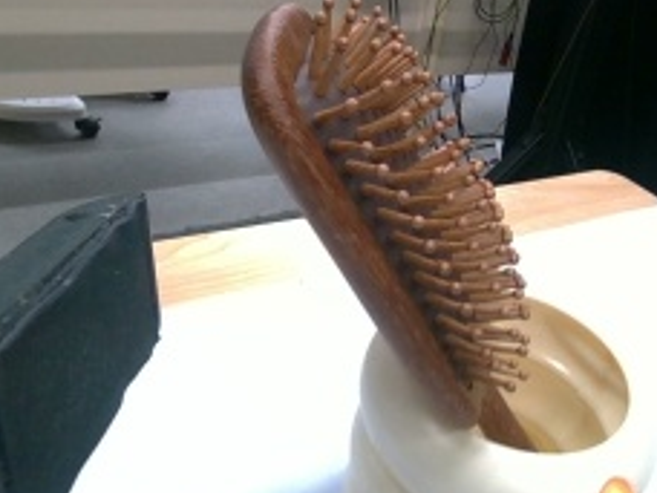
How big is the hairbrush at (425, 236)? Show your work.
Real span ≈ 12.1 cm
Edge pixels: (280, 6), (517, 381)
Apparent span = √((517 - 280)² + (381 - 6)²) = 444 px
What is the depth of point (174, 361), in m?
0.324
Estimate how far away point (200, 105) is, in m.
2.046
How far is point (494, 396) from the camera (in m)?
0.183
